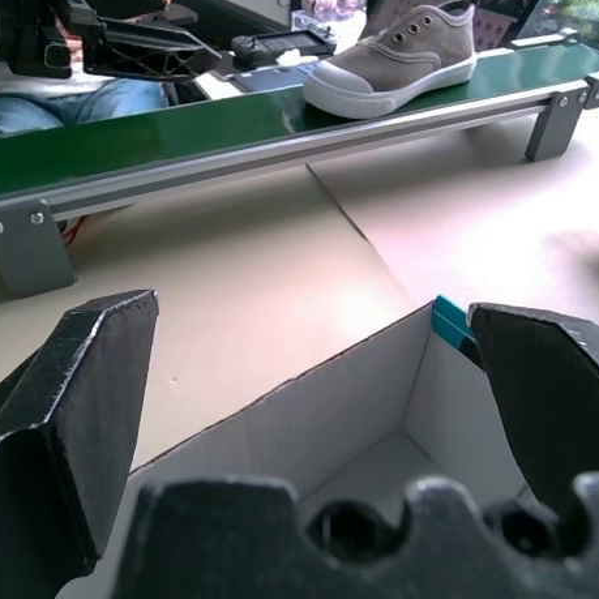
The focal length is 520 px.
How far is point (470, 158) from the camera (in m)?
0.484
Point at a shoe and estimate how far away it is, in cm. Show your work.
Position in the image: (424, 54)
Edges: (384, 31), (412, 98)
Span in pixels = √((412 − 384)² + (98 − 31)²) = 73 px
Physical span ≈ 5.5 cm
Distance from the camera = focal length × physical span ÷ span in pixels = 520 × 5.5 ÷ 73 = 39.2 cm
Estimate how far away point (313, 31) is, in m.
1.014
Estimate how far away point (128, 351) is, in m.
0.085
